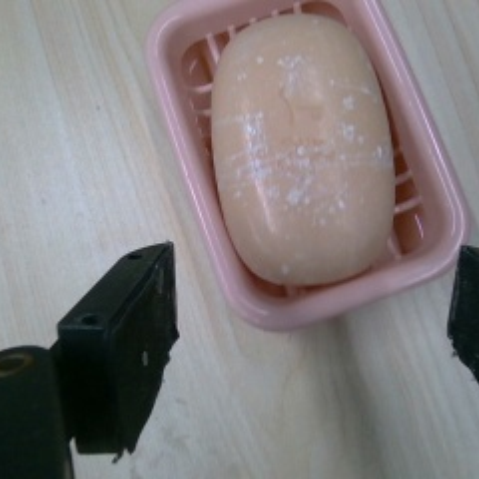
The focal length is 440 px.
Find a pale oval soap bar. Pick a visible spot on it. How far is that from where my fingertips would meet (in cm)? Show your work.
Where the fingertips would meet: at (305, 264), depth ≈ 11.2 cm
Pale oval soap bar: at (302, 140), depth ≈ 13.2 cm
Ahead = object depth - fingertip depth = 13.2 - 11.2 = 2.0 cm
Right of the fingertips ≈ 0.1 cm
Down from the fingertips ≈ -3.6 cm
Distance = √(ahead² + right² + down²) = √(2.0² + 0.1² + (-3.6)²) = 4.1 cm
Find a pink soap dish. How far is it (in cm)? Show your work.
Pixel: (198, 24)
Opposite edges: (187, 181), (424, 103)
Apparent size = √((424 - 187)² + (181 - 103)²) = 250 px
True size ≈ 8.3 cm
Distance = focal length · true size / apparent size = 440 · 8.3 / 250 = 14.6 cm
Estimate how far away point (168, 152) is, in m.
0.180
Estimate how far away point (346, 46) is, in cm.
13.9
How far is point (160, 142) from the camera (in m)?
0.181
